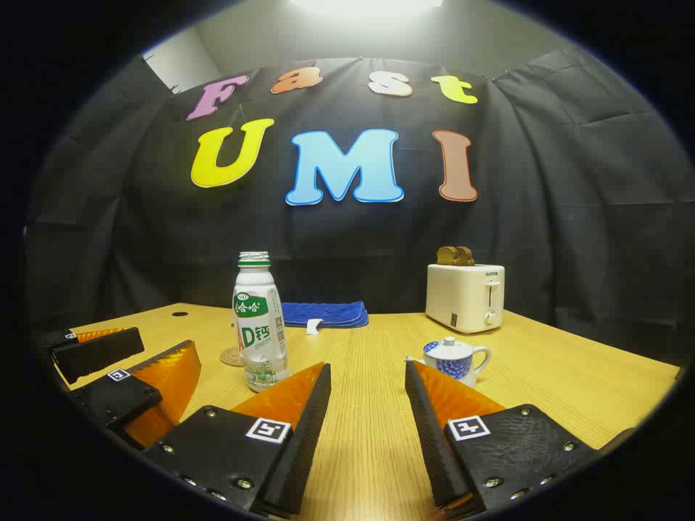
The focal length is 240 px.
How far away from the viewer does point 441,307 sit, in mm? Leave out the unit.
502
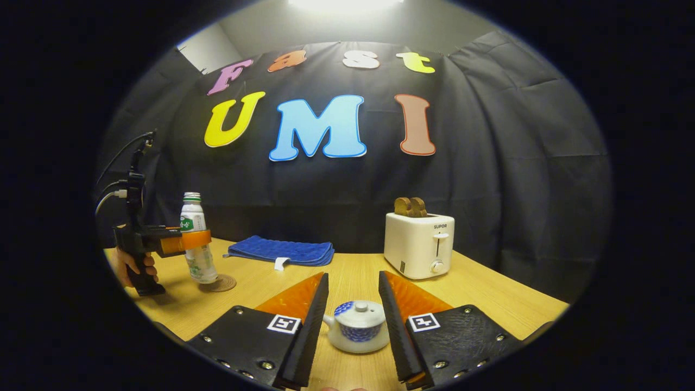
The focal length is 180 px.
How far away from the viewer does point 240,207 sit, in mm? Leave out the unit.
568
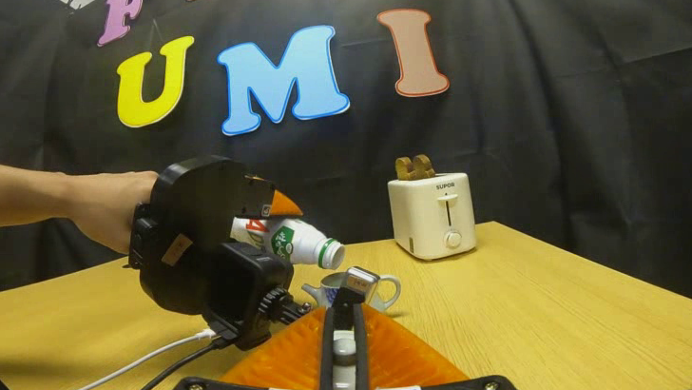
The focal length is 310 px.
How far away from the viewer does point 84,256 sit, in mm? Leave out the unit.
743
